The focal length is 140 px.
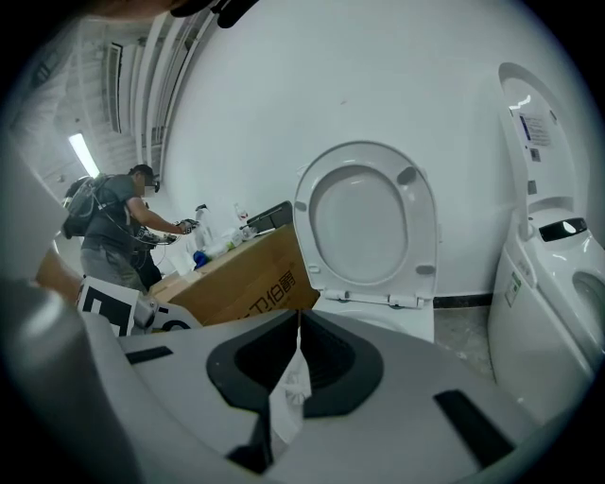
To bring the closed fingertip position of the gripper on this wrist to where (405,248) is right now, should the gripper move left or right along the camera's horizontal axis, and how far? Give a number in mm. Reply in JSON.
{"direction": "right", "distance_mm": 229}

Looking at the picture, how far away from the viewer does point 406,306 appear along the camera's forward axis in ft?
0.998

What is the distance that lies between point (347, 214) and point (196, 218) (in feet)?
4.406

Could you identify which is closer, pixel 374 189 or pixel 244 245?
pixel 374 189

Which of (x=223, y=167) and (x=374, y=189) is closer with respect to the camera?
(x=374, y=189)

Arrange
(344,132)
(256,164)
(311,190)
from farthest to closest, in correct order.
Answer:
(256,164)
(344,132)
(311,190)

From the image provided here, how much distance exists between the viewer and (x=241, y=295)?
46.3cm

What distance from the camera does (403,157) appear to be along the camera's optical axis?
21.9 centimetres

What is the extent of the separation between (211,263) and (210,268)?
0.144 metres

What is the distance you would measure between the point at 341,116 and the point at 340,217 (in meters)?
0.463

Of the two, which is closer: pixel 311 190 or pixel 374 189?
pixel 374 189

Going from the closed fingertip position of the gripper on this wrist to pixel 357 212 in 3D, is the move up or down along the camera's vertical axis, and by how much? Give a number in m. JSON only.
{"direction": "up", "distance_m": 0.121}

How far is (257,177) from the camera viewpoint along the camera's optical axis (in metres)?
0.843

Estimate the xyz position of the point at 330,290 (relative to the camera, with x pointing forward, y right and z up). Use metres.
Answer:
(0.448, 0.086, -0.164)

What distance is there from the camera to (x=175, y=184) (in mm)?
1908

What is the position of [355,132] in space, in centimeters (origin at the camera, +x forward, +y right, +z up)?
(47.1, 20.6, 42.9)

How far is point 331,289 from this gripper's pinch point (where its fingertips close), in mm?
372

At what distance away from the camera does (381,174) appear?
0.834ft

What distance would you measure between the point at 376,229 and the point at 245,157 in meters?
0.921

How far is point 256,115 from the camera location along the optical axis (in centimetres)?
64.5

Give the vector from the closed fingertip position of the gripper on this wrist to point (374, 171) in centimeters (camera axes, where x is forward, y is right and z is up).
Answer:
(15.5, 15.3, 19.6)

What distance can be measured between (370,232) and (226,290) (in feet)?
1.522

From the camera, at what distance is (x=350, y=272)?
1.277 ft

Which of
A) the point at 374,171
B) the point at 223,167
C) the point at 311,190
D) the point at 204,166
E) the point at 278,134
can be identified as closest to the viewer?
the point at 374,171

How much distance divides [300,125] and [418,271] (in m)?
0.734

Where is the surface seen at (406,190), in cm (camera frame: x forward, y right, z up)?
(23.6, 19.9, 9.8)

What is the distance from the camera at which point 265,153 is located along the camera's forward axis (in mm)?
734
